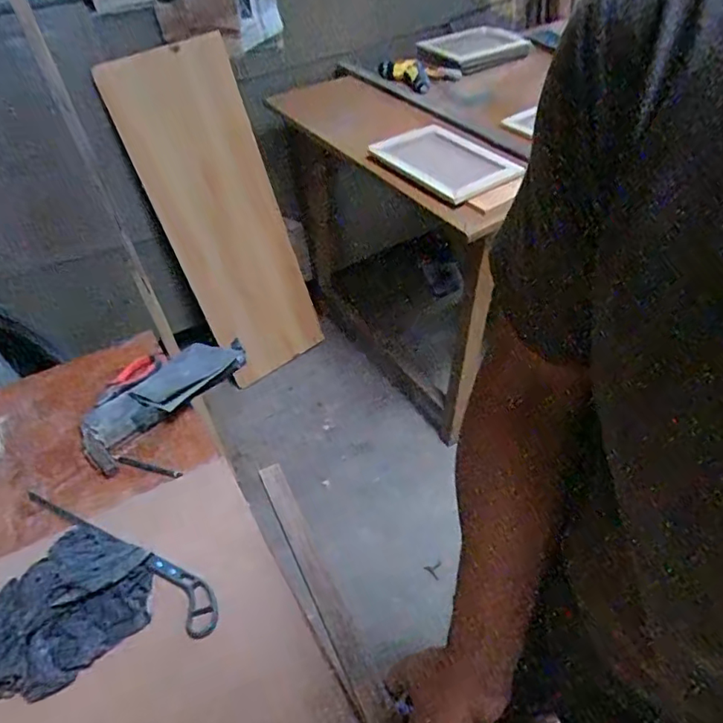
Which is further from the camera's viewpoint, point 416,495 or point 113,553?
point 416,495

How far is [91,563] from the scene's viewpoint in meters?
0.611

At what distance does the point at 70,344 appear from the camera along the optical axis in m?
1.526

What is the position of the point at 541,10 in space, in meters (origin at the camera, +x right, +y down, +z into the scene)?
(0.703, -1.366, 2.132)

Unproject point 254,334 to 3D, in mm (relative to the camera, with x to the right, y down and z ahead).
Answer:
(-385, -97, 1962)

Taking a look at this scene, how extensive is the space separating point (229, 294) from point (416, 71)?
896 mm

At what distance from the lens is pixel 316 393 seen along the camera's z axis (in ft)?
5.534

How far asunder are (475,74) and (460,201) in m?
0.814

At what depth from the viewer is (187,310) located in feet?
5.716

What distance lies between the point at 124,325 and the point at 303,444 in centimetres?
62.9

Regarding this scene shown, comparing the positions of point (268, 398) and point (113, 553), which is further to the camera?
point (268, 398)

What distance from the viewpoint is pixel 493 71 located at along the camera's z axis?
5.609 ft

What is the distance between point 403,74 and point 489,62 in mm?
311

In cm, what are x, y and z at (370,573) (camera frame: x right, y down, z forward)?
(2.3, 56.5, 146.2)

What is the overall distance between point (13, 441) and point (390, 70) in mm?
1443

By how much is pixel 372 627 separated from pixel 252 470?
1.741ft

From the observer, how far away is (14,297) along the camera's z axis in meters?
1.275

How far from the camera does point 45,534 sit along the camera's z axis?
70.1 cm

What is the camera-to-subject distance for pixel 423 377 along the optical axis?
6.069 feet

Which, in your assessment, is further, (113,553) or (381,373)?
(381,373)

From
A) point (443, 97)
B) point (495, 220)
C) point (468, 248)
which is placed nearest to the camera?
point (495, 220)

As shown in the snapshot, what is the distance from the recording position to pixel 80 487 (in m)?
0.731

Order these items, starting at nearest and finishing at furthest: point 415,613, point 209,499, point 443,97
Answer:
point 209,499
point 415,613
point 443,97
